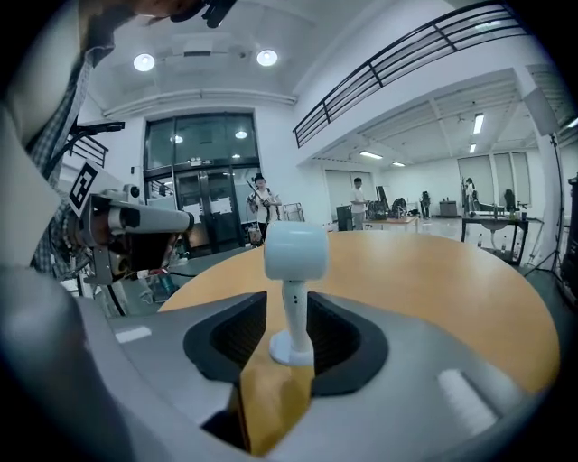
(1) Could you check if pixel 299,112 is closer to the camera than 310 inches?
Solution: Yes.
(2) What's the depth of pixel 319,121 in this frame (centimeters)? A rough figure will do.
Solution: 277
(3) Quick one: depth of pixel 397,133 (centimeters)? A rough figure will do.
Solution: 225
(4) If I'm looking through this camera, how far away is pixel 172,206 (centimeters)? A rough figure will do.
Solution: 277
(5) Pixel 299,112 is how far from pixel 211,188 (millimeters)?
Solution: 3286
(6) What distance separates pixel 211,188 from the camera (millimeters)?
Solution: 3140
